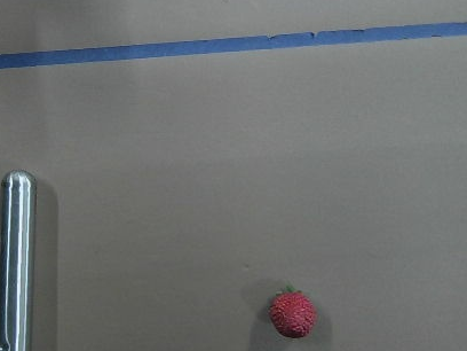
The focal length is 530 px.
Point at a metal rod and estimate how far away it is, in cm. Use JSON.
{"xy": [18, 185], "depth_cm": 35.9}
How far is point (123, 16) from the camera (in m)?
0.376
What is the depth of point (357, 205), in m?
0.379
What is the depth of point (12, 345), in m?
0.357
